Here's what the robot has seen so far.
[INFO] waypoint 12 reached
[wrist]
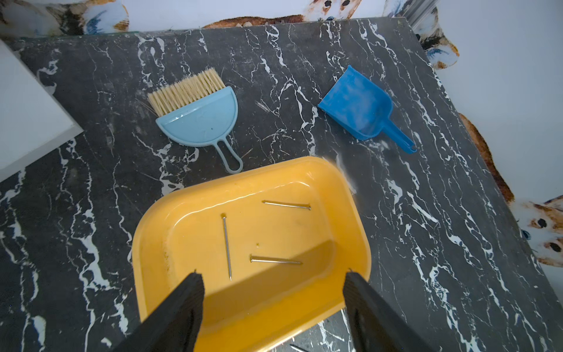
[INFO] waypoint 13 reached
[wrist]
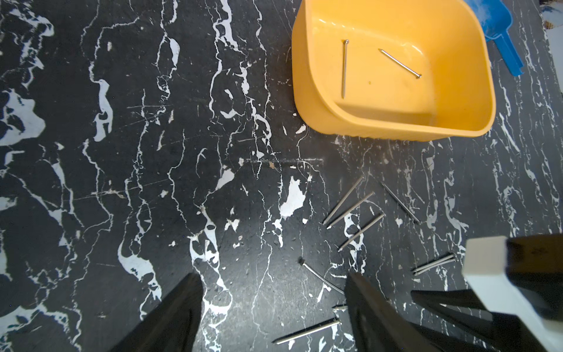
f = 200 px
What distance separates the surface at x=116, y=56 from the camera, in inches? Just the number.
6.9
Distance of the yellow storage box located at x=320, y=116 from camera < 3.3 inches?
No
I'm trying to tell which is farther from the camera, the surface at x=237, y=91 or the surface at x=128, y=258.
surface at x=237, y=91
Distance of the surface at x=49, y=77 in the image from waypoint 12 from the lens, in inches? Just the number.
10.0
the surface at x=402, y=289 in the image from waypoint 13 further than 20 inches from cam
No
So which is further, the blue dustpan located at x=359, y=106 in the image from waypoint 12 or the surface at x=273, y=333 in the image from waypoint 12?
blue dustpan located at x=359, y=106 in the image from waypoint 12
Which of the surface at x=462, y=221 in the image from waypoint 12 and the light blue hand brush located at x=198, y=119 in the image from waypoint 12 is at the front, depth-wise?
light blue hand brush located at x=198, y=119 in the image from waypoint 12
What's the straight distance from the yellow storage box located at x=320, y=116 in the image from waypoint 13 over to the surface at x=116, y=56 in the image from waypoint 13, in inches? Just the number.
7.4
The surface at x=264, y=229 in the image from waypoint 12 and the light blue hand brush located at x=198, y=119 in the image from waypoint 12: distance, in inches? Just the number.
6.8
